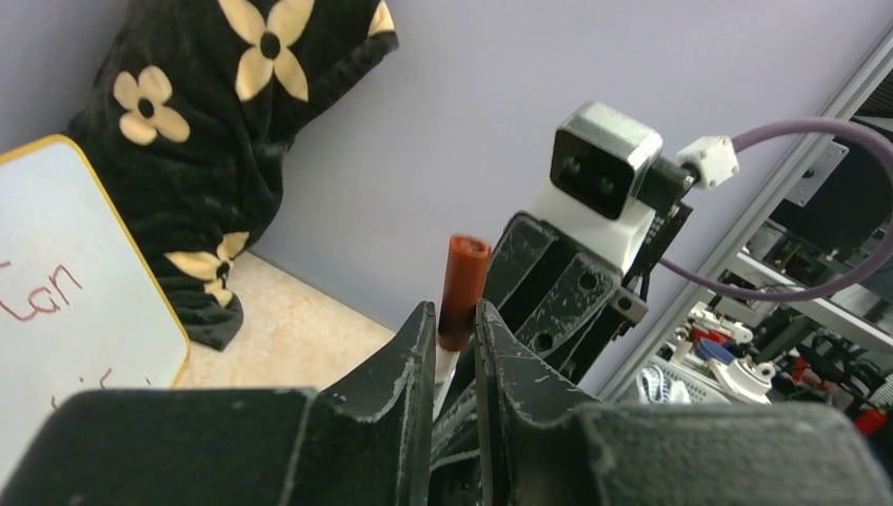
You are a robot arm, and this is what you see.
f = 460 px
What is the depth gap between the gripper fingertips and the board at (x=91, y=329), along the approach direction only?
Close to 12.7 cm.
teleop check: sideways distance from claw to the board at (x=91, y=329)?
For the board at (x=91, y=329): 32.8 cm left.
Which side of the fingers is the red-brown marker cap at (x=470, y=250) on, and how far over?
0.5 cm right, approximately.
